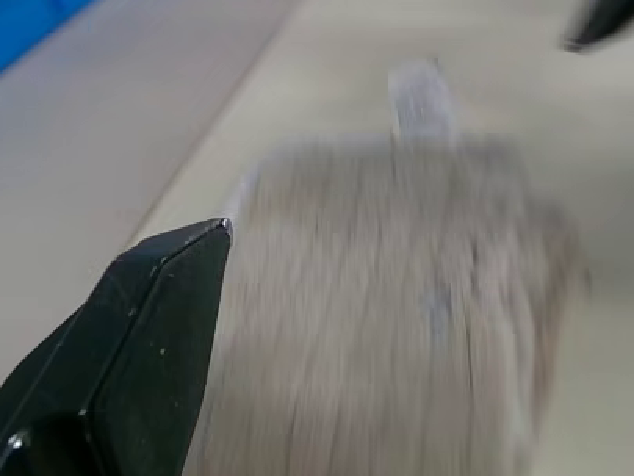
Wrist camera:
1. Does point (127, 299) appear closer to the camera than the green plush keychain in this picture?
can't see any green plush keychain
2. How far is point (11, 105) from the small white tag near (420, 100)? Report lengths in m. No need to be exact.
0.24
